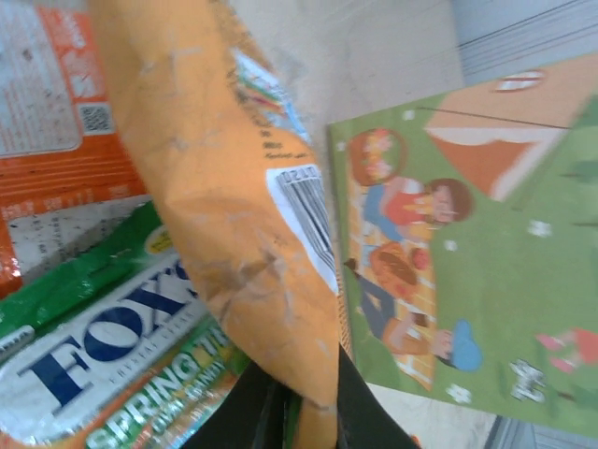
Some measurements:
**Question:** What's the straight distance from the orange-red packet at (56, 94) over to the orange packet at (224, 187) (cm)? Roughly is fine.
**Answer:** 10 cm.

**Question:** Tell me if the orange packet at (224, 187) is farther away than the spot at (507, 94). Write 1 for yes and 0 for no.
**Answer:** 0

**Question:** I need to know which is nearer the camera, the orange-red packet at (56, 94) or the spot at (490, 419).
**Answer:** The orange-red packet at (56, 94).

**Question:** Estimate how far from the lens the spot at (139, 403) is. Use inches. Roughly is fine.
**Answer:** 5 in.

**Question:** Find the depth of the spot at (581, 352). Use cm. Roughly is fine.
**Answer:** 19 cm.

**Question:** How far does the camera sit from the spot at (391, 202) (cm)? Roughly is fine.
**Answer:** 25 cm.

